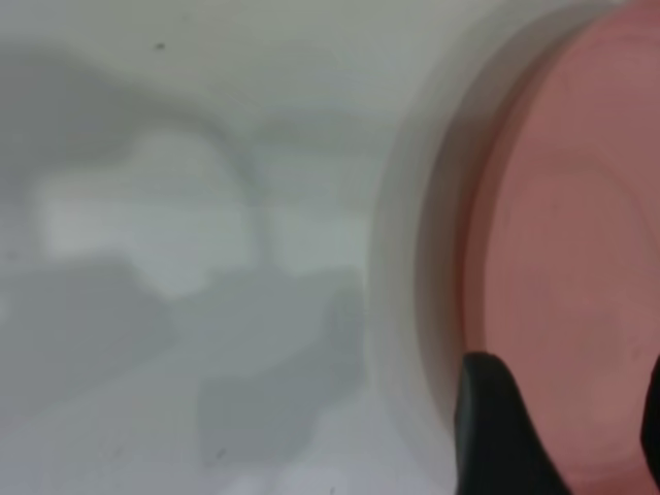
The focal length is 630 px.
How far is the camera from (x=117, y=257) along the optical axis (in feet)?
0.494

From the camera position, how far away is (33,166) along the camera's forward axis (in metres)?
0.140

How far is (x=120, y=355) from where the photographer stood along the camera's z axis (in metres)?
0.153

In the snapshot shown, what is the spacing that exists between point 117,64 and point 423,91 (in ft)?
0.298

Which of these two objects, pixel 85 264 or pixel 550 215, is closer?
pixel 85 264

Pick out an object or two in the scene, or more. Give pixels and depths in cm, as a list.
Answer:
- plate [576, 228]: 23.2 cm

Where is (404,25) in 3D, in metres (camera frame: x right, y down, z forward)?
(0.020, -0.069, 0.189)

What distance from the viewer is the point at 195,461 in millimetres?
165

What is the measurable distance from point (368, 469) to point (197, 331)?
0.072 metres

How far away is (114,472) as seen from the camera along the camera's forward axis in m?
0.154

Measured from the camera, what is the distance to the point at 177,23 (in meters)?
0.154

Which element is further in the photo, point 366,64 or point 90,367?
point 366,64

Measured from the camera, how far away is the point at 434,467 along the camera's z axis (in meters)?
0.208

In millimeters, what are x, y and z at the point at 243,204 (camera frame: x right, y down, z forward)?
(-25, -13, 166)

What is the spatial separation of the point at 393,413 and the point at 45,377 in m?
0.101

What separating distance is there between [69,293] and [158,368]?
28mm

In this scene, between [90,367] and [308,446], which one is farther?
[308,446]

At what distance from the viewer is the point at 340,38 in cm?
17.8
